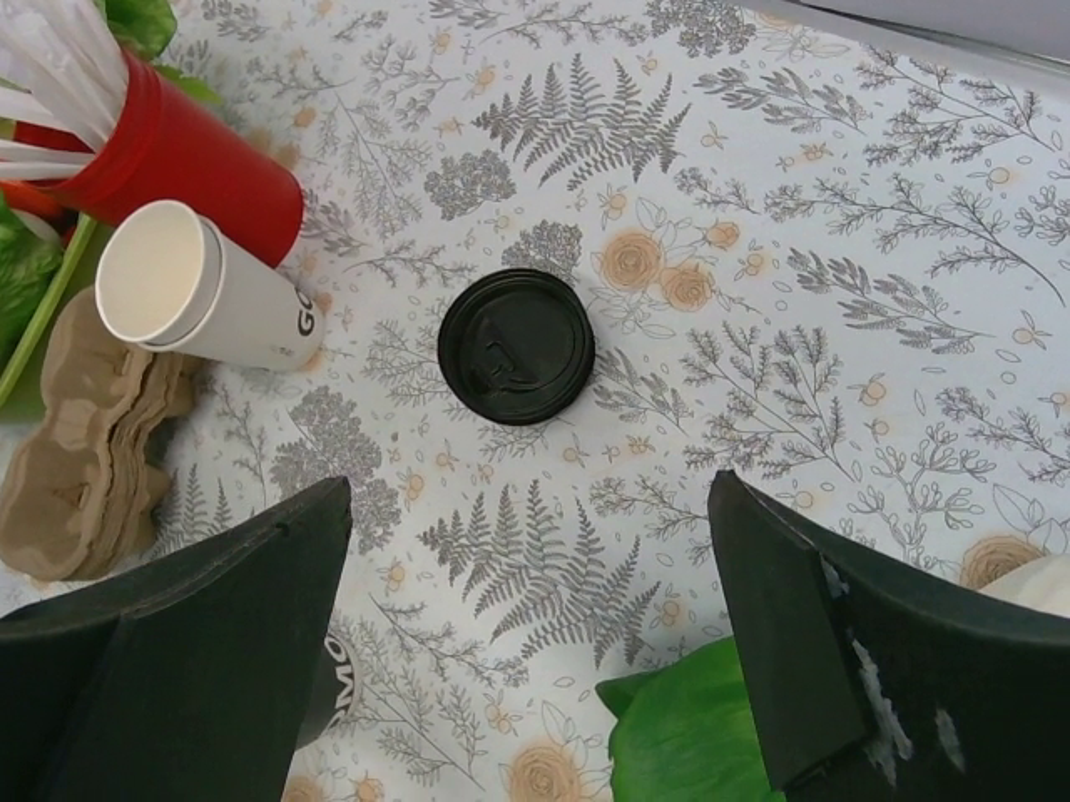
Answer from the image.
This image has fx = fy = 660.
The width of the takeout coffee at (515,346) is 9.3 cm.
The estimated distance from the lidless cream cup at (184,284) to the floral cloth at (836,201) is 37.9 cm.
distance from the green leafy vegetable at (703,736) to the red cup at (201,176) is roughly 44.8 cm
